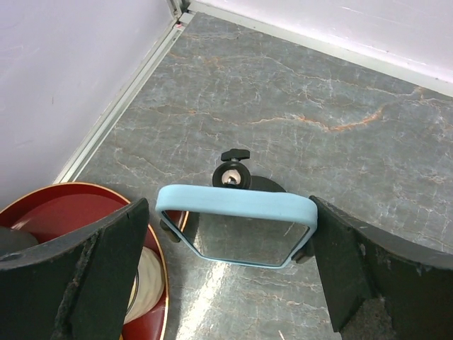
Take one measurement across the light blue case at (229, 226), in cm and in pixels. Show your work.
True span ≈ 7.5 cm
Endpoints: (163, 221), (313, 233)
Apparent span = √((313 - 163)² + (233 - 221)²) = 150 px
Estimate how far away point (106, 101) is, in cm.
48.5
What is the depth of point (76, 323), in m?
0.081
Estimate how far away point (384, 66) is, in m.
0.396
